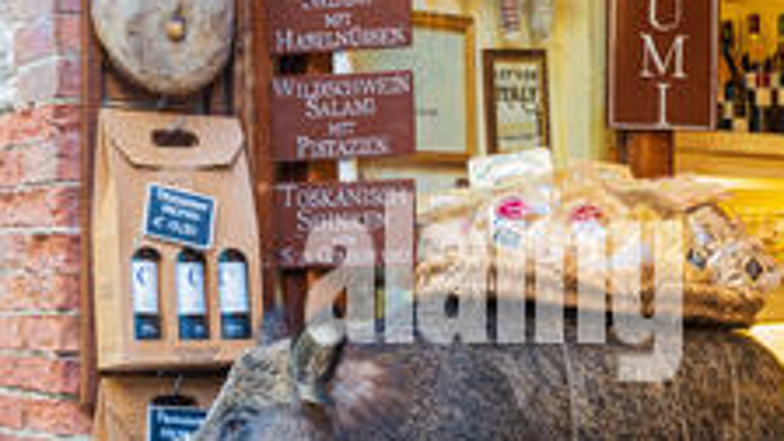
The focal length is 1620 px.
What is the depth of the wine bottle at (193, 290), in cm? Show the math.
Opposite edges: (188, 249), (193, 342)
Physical size ~ 19.1 cm
Apparent size = sqrt((193 - 188)**2 + (342 - 249)**2) = 93 px
Distance = focal length * physical size / apparent size = 1620 * 19.1 / 93 = 332.7 cm
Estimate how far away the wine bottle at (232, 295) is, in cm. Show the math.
Opposite edges: (231, 249), (236, 341)
Physical size ~ 19.3 cm
Apparent size = sqrt((236 - 231)**2 + (341 - 249)**2) = 92 px
Distance = focal length * physical size / apparent size = 1620 * 19.3 / 92 = 339.8 cm
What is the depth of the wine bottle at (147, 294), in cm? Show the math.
Opposite edges: (143, 248), (147, 341)
Physical size ~ 18.7 cm
Apparent size = sqrt((147 - 143)**2 + (341 - 248)**2) = 93 px
Distance = focal length * physical size / apparent size = 1620 * 18.7 / 93 = 325.7 cm
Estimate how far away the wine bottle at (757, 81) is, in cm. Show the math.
Opposite edges: (750, 14), (763, 133)
Physical size ~ 39.4 cm
Apparent size = sqrt((763 - 750)**2 + (133 - 14)**2) = 120 px
Distance = focal length * physical size / apparent size = 1620 * 39.4 / 120 = 531.9 cm
